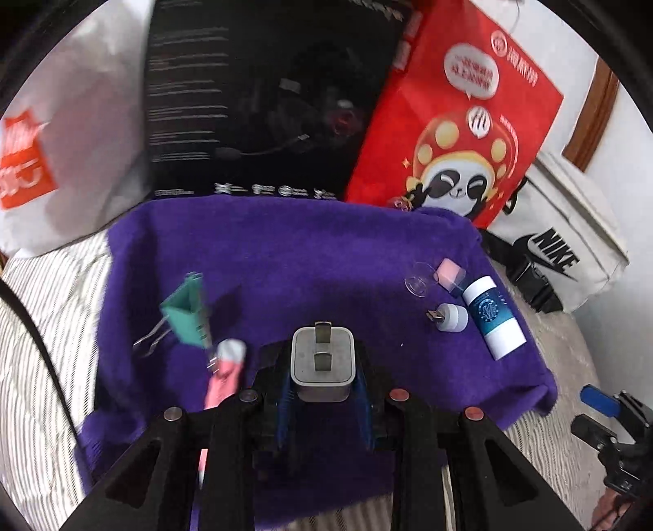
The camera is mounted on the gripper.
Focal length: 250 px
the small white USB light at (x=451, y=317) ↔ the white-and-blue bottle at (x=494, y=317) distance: 50 millimeters
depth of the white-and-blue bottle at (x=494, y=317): 182 millimeters
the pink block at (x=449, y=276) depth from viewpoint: 217 millimeters
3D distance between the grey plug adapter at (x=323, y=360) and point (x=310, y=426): 62 millimeters
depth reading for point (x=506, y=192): 259 millimeters
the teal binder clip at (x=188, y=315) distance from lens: 111 millimeters
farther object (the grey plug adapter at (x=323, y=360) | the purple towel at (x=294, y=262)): The purple towel
